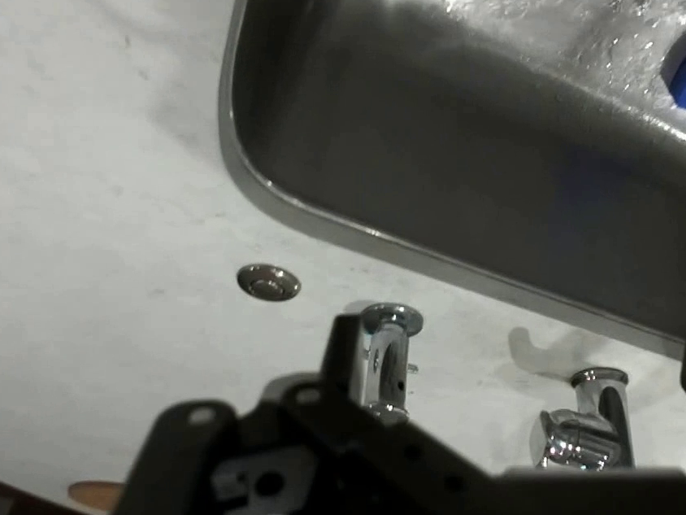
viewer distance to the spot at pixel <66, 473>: 0.968 m
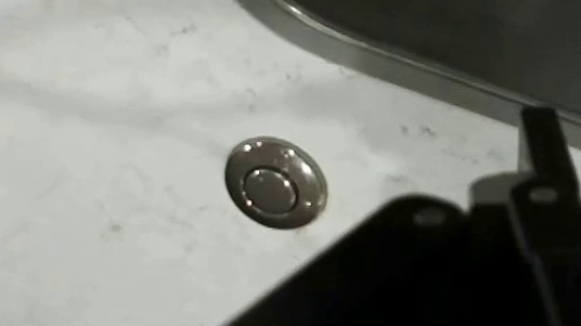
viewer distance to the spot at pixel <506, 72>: 0.328 m
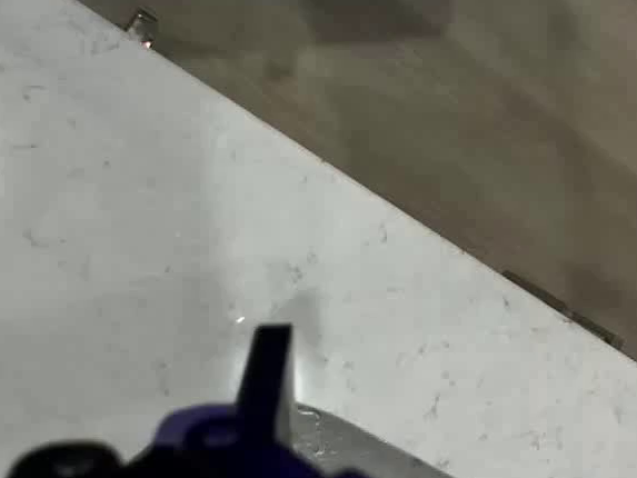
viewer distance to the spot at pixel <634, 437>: 0.415 m
